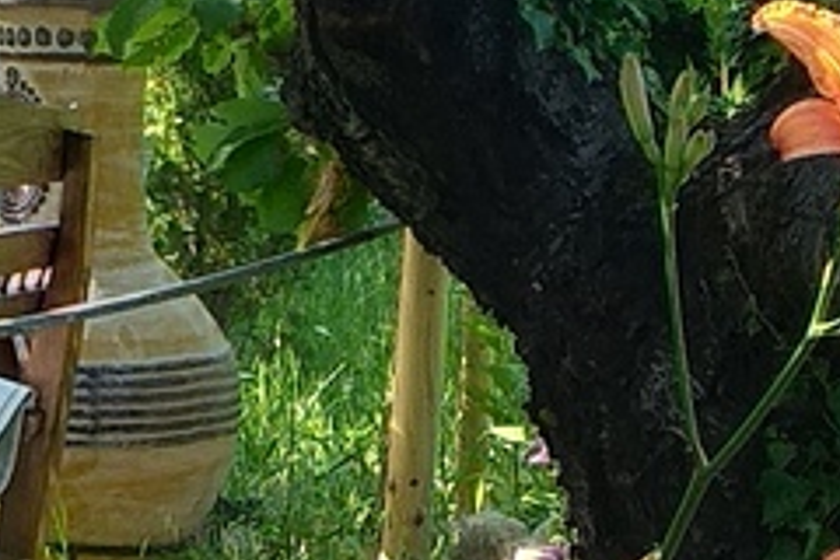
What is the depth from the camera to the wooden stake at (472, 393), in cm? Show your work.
Edges: (476, 307), (468, 513)
Actual size parallel to the image plane ≈ 32.7 cm
Apparent size = √((476 - 468)² + (513 - 307)²) = 206 px
Focal length ≈ 3310 px
Depth = focal length · actual size / apparent size = 3310 · 32.7 / 206 = 525.4 cm
